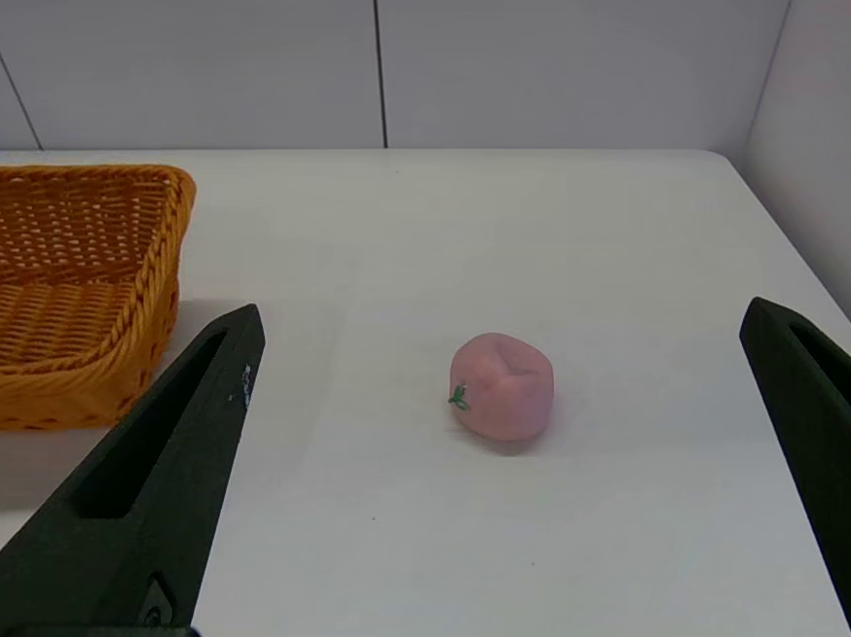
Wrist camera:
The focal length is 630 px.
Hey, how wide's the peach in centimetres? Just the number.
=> 5.4
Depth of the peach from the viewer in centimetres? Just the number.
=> 30.7
